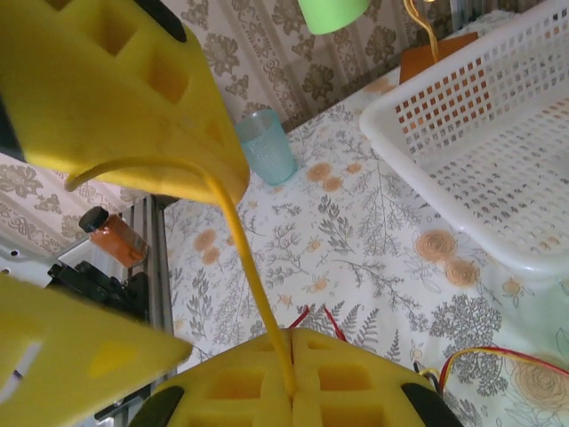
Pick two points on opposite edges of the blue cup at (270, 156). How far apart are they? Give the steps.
Real size ≈ 11.1 cm
Edge pixels: (251, 114), (281, 181)
Size in pixels = √((281 − 251)² + (181 − 114)²) = 73 px
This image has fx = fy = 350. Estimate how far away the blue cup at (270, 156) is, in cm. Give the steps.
Depth = focal length × real size / size in pixels = 350 × 11.1 / 73 = 53.2 cm
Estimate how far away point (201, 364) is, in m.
0.07
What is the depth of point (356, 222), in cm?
42.9
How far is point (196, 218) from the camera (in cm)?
58.2
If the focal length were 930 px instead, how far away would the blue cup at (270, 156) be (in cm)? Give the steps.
Depth = focal length × real size / size in pixels = 930 × 11.1 / 73 = 141.4 cm
